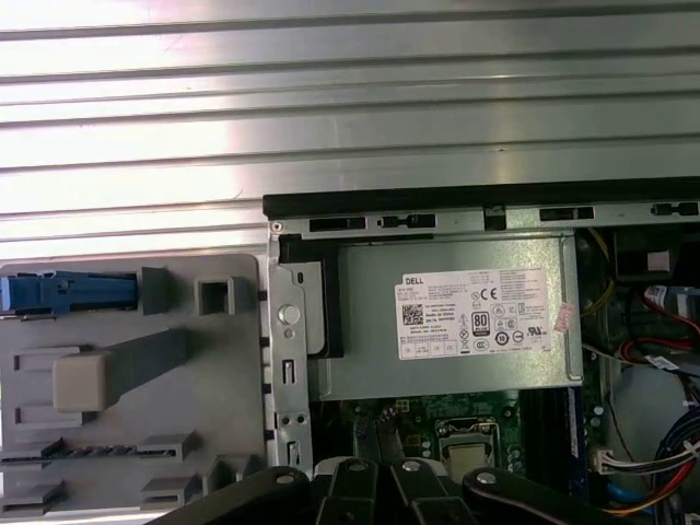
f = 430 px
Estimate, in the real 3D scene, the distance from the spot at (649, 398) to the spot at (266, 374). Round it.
33 cm
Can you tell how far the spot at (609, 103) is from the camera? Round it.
38 cm
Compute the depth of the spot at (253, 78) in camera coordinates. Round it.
38 cm
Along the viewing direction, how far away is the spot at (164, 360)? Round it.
32 cm
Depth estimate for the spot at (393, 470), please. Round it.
11 cm
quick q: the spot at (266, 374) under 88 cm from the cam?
yep
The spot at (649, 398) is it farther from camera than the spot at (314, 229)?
yep
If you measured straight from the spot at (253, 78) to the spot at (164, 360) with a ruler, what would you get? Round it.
25 cm
